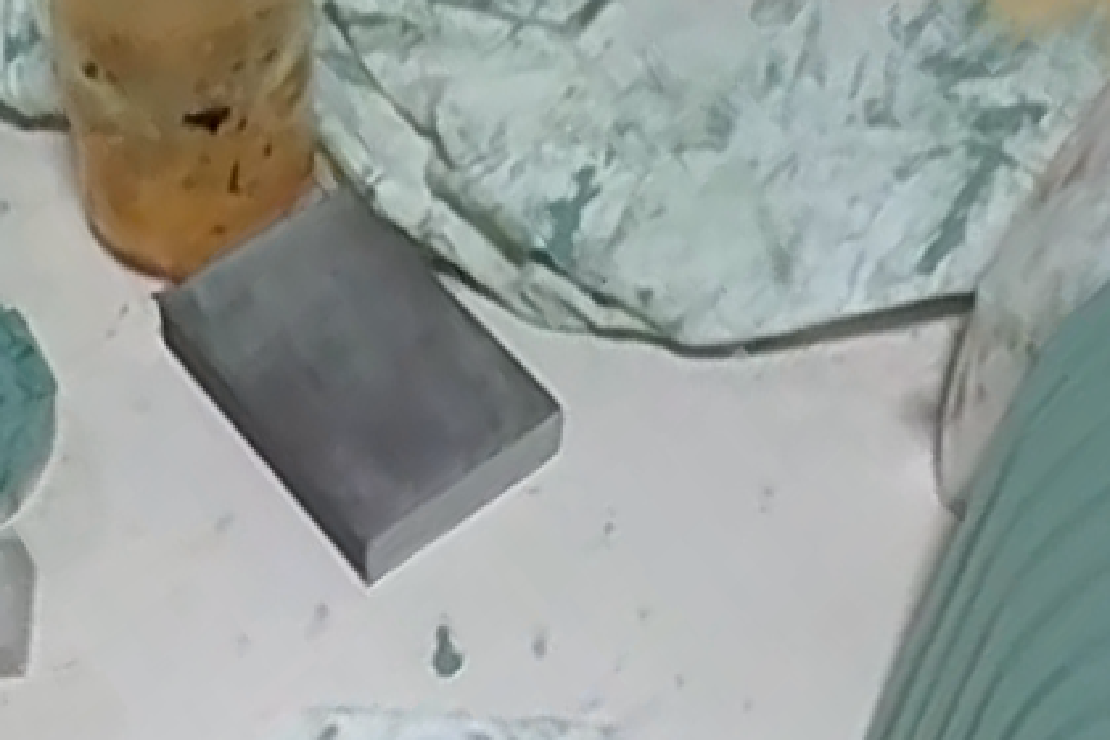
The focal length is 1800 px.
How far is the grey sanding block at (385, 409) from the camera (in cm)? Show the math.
Opposite edges: (247, 241), (474, 514)
True size ≈ 9.9 cm
Size in the image = √((474 - 247)² + (514 - 241)²) = 355 px
Depth = focal length · true size / size in the image = 1800 · 9.9 / 355 = 50.2 cm
